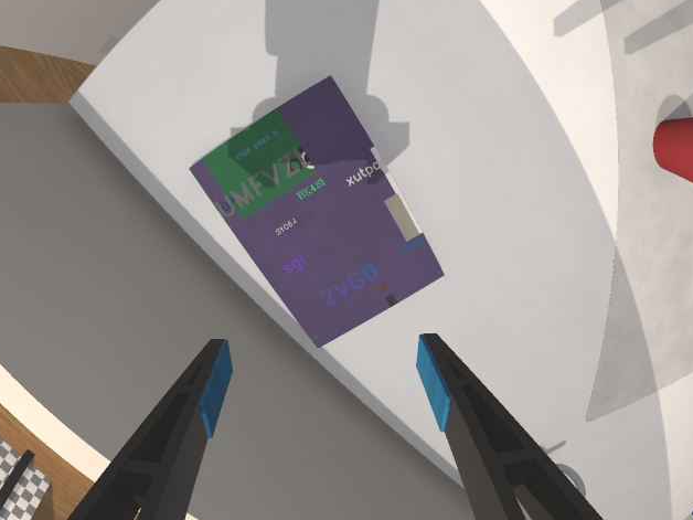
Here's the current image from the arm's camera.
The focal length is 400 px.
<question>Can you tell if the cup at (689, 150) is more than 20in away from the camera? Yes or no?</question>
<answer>no</answer>
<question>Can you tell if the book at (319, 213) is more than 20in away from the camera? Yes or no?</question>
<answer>no</answer>
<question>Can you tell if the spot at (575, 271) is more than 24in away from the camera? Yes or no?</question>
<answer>no</answer>
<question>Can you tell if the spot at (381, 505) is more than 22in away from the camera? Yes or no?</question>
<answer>no</answer>
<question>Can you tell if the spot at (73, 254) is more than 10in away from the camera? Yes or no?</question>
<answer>no</answer>
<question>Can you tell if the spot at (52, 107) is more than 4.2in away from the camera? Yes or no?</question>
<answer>yes</answer>
